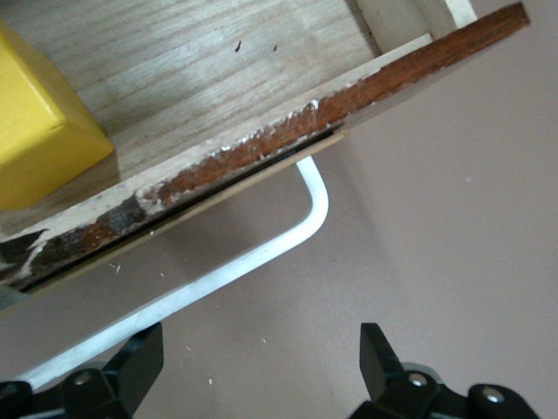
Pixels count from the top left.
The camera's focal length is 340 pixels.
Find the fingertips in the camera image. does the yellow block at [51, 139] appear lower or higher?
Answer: higher
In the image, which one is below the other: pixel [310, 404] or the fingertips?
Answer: pixel [310, 404]
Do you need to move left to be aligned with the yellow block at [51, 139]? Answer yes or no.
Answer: yes
